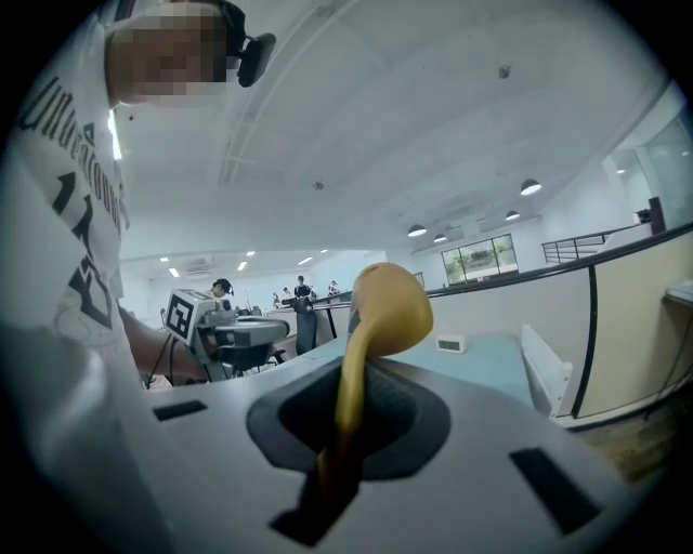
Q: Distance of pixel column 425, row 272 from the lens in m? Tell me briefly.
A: Close to 7.02 meters.
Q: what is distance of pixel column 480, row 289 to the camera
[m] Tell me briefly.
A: 0.72 meters.
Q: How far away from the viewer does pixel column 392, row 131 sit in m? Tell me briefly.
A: 2.34 meters or so.
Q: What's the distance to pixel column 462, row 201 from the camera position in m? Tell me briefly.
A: The camera is 5.00 meters from pixel column 462, row 201.
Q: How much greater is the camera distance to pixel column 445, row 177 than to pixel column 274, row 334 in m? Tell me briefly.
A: It's 3.53 meters farther away.
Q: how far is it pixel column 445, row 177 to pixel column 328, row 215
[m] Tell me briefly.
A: Close to 3.37 meters.
